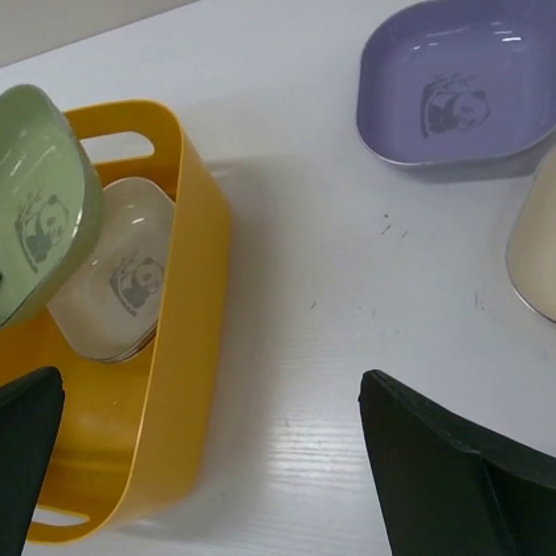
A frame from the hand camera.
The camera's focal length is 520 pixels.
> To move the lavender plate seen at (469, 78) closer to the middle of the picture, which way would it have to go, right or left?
Left.
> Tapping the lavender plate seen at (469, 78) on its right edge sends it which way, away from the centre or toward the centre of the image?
Toward the centre.
